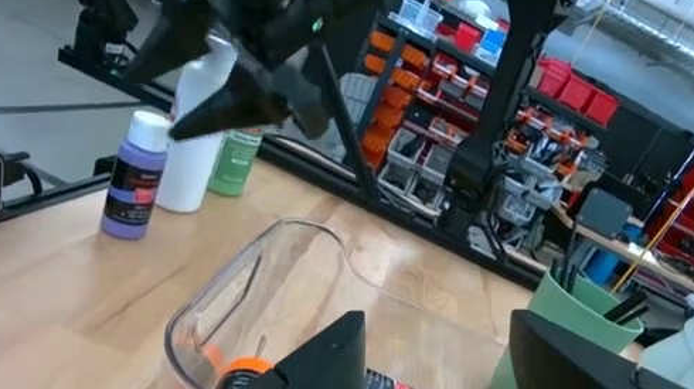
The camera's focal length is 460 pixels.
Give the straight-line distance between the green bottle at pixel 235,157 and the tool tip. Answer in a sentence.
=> The fingertips are 445 mm from the green bottle at pixel 235,157.
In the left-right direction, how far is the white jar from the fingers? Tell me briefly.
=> Close to 202 mm to the left.
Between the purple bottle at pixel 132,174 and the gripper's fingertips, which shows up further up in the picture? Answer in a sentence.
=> In the picture, the purple bottle at pixel 132,174 appears further up.
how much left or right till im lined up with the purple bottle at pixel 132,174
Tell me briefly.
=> Best guess: 206 mm to the left.
